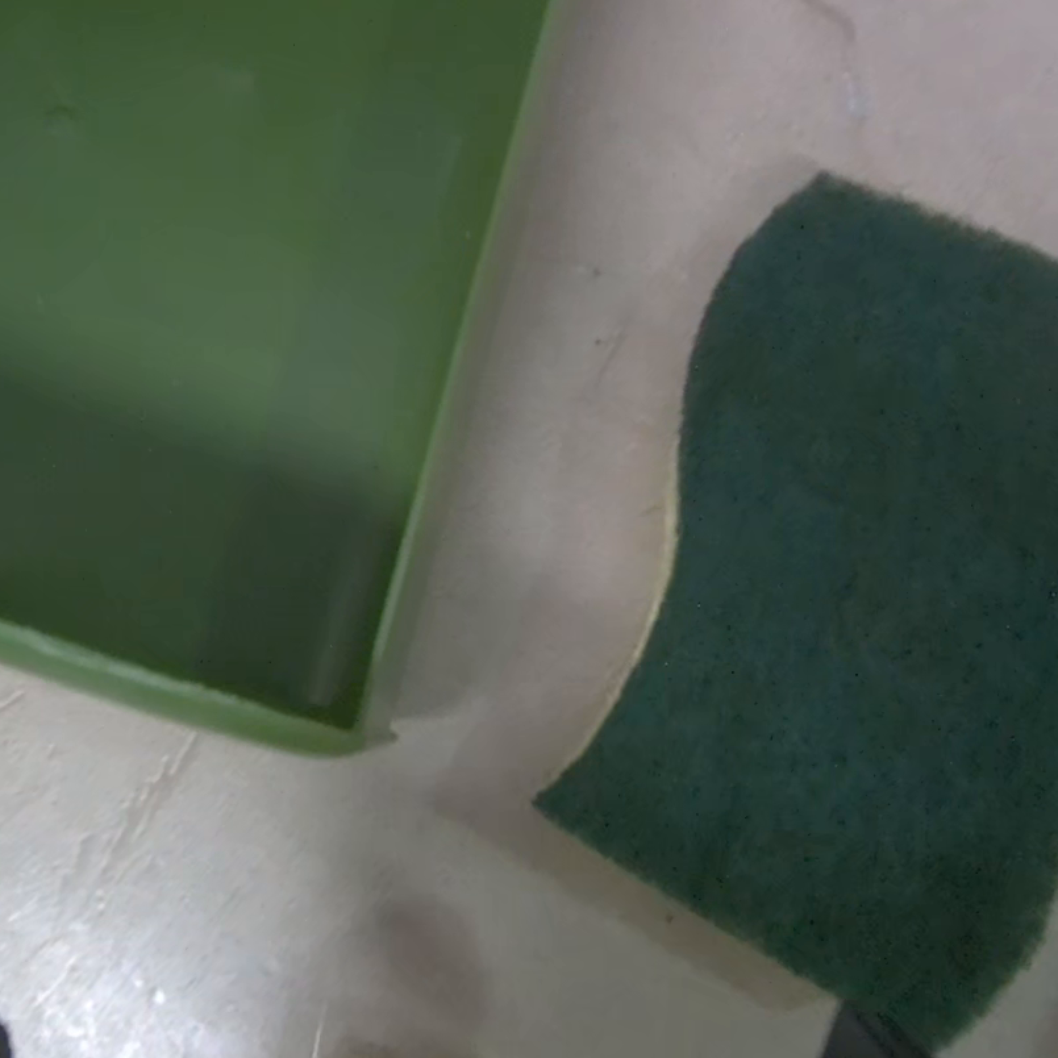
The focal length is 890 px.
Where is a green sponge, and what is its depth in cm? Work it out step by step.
Location: (834, 766)
Edges: (764, 949), (1007, 242)
Apparent span = √((1007 - 764)² + (949 - 242)²) = 748 px
True span ≈ 11.0 cm
Distance from the camera = focal length × true span / apparent span = 890 × 11.0 / 748 = 13.1 cm
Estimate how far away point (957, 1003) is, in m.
0.125
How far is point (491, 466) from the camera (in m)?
0.167
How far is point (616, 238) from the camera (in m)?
0.173
